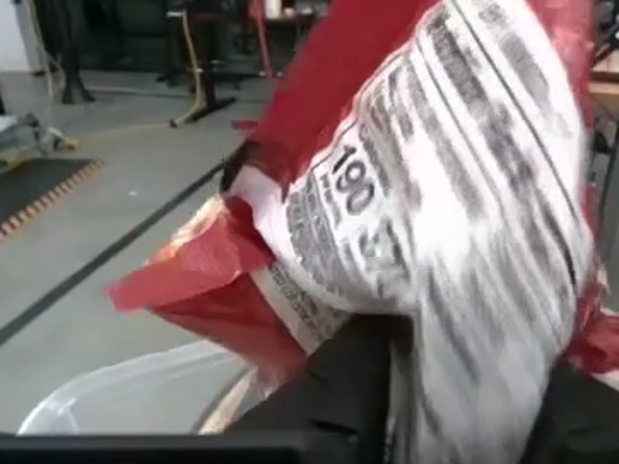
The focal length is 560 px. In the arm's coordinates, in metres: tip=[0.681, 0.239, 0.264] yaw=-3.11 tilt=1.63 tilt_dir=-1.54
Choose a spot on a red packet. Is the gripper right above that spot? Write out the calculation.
Red packet: at (447, 208)
Going straight down, the gripper lands at: (417, 323)
Gap right in the picture ≈ 0.001 m
Gap up in the picture ≈ -0.022 m, after correcting for the viewing angle (in raw pixels, the point is above the landing spot)
Picture right, in the arm's axes = (cos(yaw), sin(yaw)) = (cos(-3.11), sin(-3.11)) = (-1.000, -0.032)
Picture up, in the arm's axes = (-sin(yaw), cos(yaw)) = (0.032, -1.000)
Move = gap right · picture right + gap up · picture up = 0.001 · (-1.000, -0.032) + (-0.022) · (0.032, -1.000) = (-0.002, 0.022) m
Target = tip + move = (0.681, 0.239) + (-0.002, 0.022) = (0.679, 0.261) m
Length of the move = √((-0.002)² + 0.022²) = 0.022 m
Lined up (within 0.02 m)? 0.022 ≥ 0.02, so no
